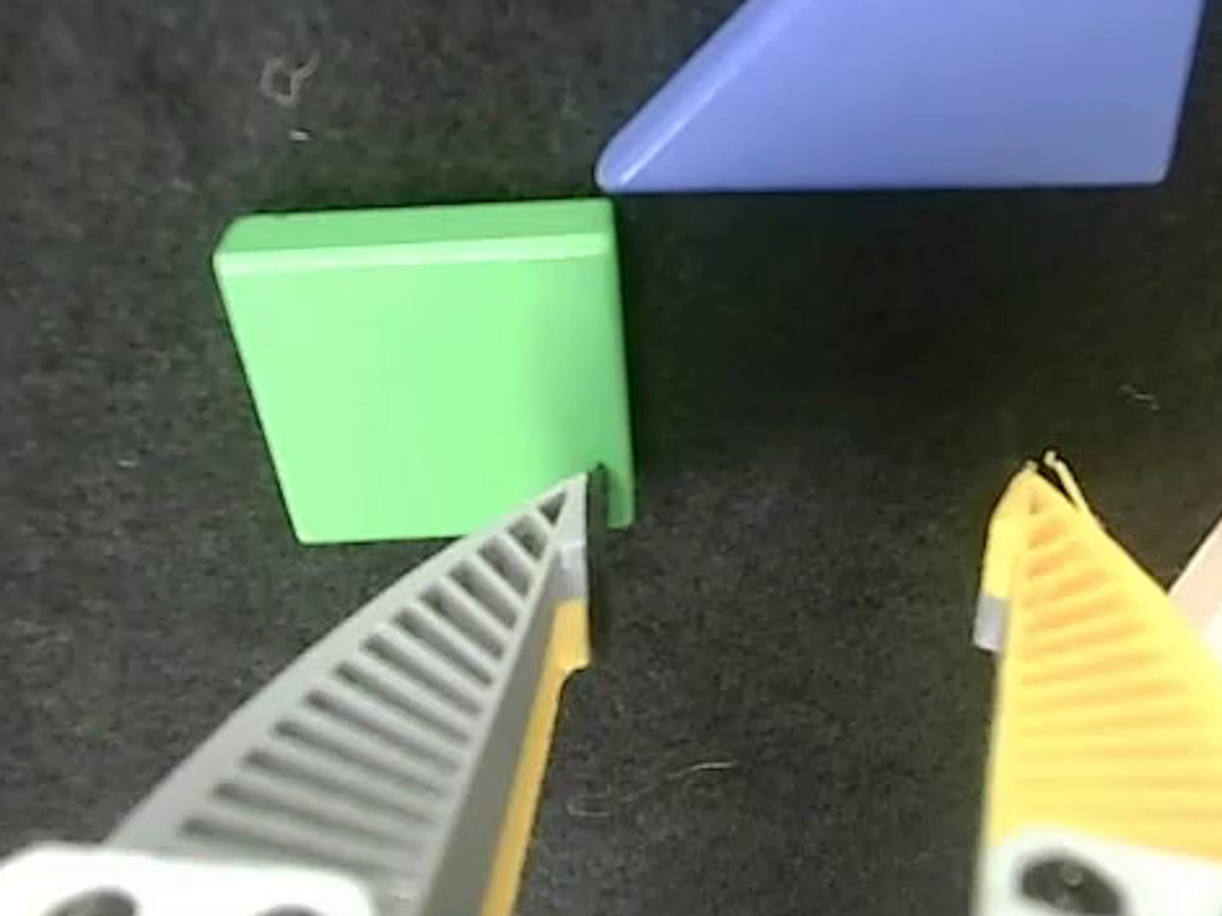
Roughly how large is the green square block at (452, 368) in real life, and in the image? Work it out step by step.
Real size ≈ 3.5 cm
Opposite edges: (250, 383), (623, 356)
Size in the image = √((623 − 250)² + (383 − 356)²) = 374 px
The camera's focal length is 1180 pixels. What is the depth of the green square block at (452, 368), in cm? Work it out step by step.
Depth = focal length × real size ÷ size in the image = 1180 × 3.5 ÷ 374 = 11.0 cm
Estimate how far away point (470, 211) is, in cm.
10.8
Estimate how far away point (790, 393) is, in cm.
12.1
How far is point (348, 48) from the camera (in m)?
0.10
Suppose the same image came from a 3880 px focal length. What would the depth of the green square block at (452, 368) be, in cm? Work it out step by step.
Depth = focal length × real size ÷ size in the image = 3880 × 3.5 ÷ 374 = 36.3 cm
